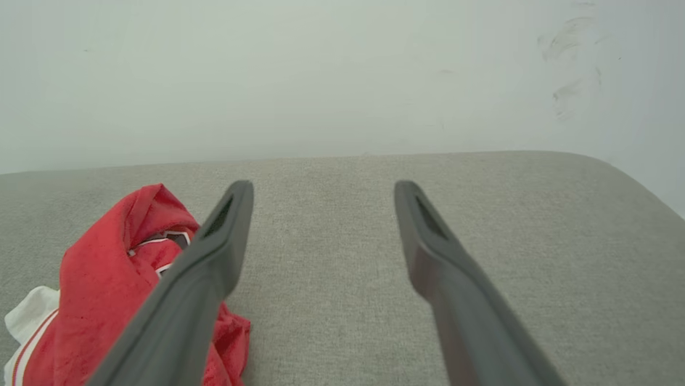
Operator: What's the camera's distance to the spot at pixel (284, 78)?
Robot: 627 mm
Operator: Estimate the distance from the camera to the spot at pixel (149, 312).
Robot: 65 mm
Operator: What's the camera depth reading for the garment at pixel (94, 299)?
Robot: 184 mm
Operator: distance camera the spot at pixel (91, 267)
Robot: 193 mm
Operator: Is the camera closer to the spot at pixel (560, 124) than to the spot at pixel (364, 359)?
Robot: no
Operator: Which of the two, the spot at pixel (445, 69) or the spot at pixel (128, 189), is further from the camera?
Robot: the spot at pixel (445, 69)
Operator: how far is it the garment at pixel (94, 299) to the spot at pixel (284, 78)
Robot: 518 mm
